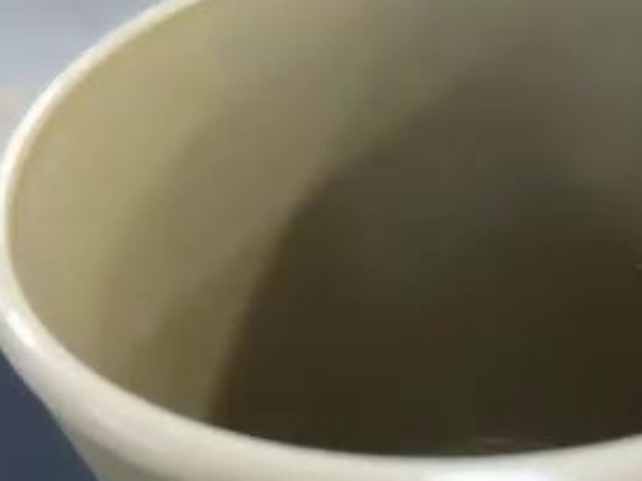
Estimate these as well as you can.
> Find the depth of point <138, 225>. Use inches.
3.8 inches
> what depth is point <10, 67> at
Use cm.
298.6 centimeters
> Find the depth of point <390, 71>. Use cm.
10.9 centimeters
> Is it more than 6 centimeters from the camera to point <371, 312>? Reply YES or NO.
YES
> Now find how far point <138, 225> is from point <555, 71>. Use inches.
2.2 inches
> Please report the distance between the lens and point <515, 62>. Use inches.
4.2 inches
